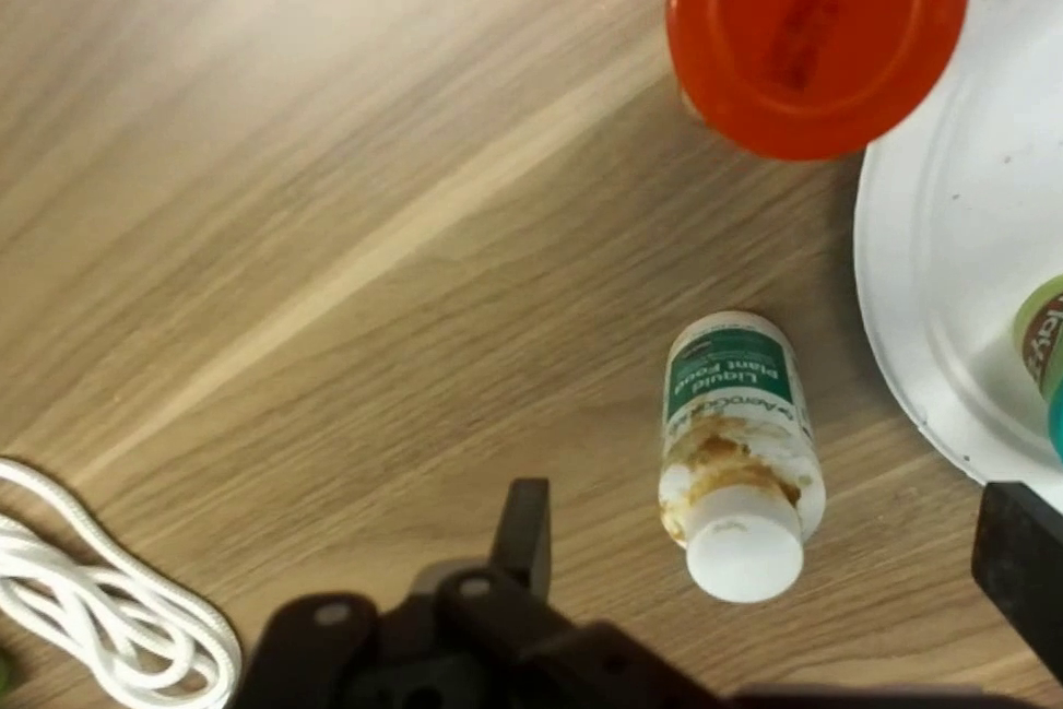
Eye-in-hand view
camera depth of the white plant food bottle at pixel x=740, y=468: 19.2 cm
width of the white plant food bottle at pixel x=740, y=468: 3.7 cm
